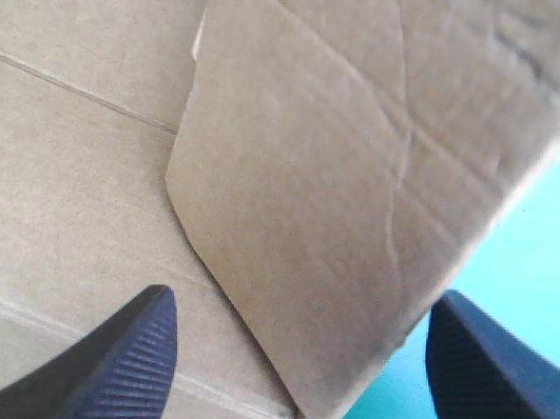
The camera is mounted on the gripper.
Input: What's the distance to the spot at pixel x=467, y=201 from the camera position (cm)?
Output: Approx. 10.5 centimeters.
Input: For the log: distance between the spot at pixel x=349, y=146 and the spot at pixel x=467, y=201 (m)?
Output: Approx. 0.033 meters.
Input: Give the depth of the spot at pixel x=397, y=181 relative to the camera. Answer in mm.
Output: Approx. 117 millimeters.
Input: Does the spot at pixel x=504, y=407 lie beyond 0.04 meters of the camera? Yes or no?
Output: Yes.
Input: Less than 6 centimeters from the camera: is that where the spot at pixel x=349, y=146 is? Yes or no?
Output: No.
